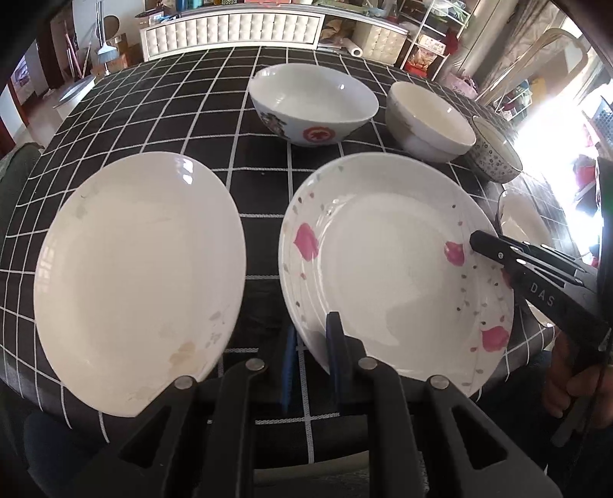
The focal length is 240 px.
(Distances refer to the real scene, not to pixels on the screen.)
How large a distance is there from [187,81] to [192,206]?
255 mm

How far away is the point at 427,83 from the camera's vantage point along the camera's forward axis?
36.5 centimetres

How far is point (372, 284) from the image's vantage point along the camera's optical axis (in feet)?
0.504

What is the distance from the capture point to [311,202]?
14.7cm

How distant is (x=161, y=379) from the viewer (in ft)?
0.331

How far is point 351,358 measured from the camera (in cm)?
8.0

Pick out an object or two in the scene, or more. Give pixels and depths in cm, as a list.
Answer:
- plain white plate (141, 276): 12.4 cm
- black checked tablecloth (153, 115): 19.3 cm

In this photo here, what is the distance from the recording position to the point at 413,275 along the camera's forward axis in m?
0.163

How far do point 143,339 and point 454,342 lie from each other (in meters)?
0.214

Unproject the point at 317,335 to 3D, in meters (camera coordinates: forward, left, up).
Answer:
(0.113, -0.003, -0.039)

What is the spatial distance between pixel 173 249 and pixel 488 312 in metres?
0.240

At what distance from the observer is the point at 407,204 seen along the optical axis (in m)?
0.181

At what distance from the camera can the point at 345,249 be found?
159 millimetres

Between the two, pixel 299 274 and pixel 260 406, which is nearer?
pixel 260 406

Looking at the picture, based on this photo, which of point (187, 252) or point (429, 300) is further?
point (429, 300)

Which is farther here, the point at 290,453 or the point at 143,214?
the point at 143,214

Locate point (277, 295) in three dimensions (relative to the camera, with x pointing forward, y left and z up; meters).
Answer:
(0.148, 0.021, -0.024)

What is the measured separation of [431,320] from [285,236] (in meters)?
0.121
